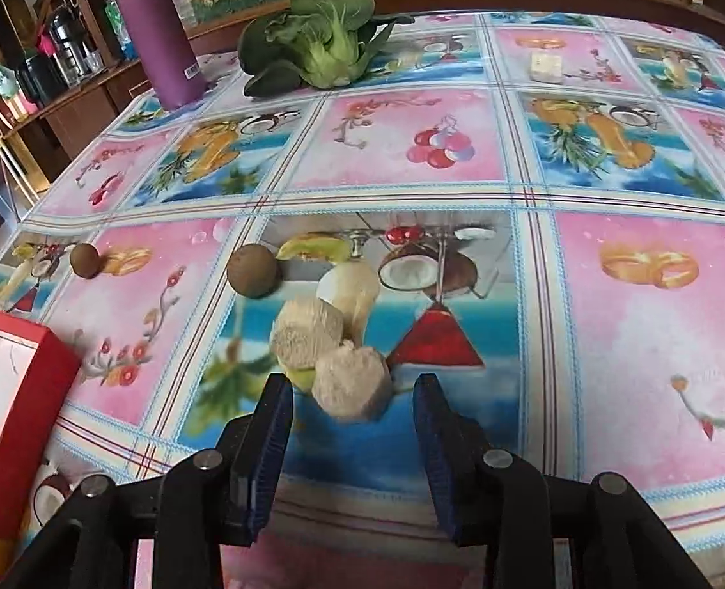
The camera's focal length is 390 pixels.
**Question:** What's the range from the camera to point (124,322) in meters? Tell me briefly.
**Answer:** I'd estimate 0.180 metres.

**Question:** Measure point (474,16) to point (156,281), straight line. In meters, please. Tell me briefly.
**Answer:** roughly 0.433 metres

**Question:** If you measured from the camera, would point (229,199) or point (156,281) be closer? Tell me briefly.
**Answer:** Point (156,281) is closer to the camera.

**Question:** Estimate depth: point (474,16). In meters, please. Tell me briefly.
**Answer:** It's roughly 0.361 metres from the lens.

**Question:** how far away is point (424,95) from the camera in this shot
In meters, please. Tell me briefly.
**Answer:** It's roughly 0.269 metres from the lens.

